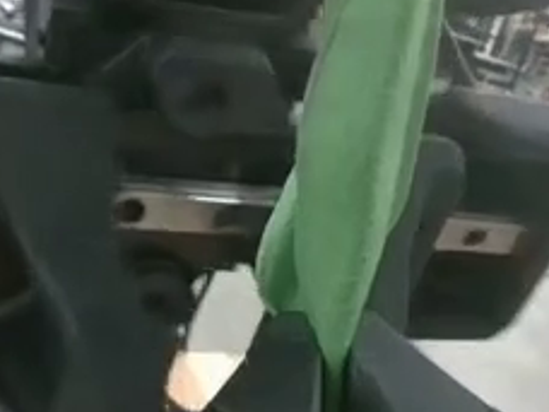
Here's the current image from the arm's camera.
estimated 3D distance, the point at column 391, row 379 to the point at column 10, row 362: 7 cm
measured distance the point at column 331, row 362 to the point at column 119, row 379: 4 cm
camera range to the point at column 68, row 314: 11 cm
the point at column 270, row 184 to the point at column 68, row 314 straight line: 6 cm
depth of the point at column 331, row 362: 9 cm
